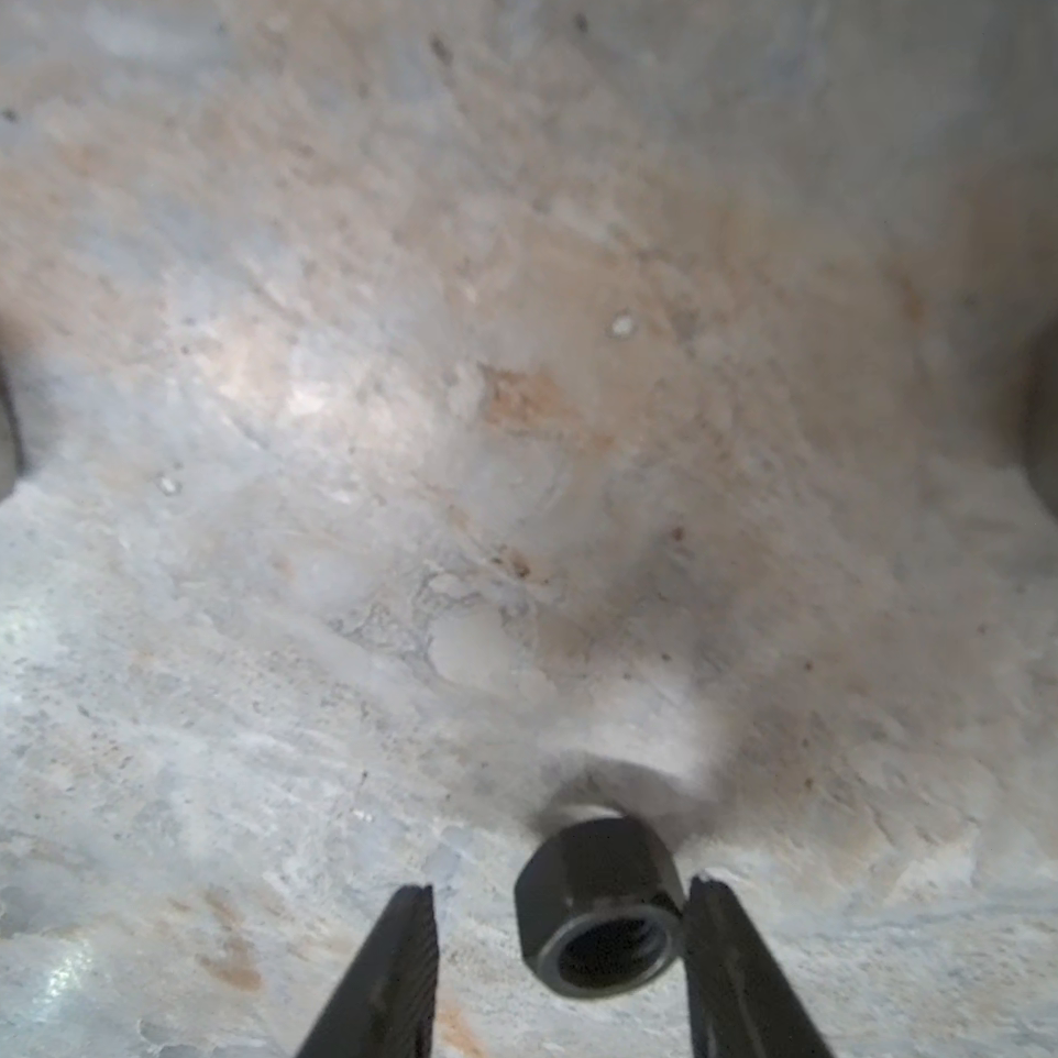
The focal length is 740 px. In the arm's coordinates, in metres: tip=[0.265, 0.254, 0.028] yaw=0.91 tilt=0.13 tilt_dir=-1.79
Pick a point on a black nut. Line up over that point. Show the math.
Black nut: at (598, 891)
Going straight down, the gripper lands at: (548, 930)
Gap right in the image ≈ 0.006 m
Gap up in the image ≈ 0.007 m
Image right, in the arm's axes = (cos(yaw), sin(yaw)) = (cos(0.91), sin(0.91)) = (0.614, 0.790)
Image up, in the arm's axes = (-sin(yaw), cos(yaw)) = (-0.790, 0.614)
Move = gap right × image right + gap up × image up = 0.006 × (0.614, 0.790) + 0.007 × (-0.790, 0.614) = (-0.002, 0.009) m
Target = tip + move = (0.265, 0.254) + (-0.002, 0.009) = (0.263, 0.263) m
Distance to move = √((-0.002)² + 0.009²) = 0.009 m
Lined up to begin with (within 0.02 m)? 0.009 < 0.02, so yes
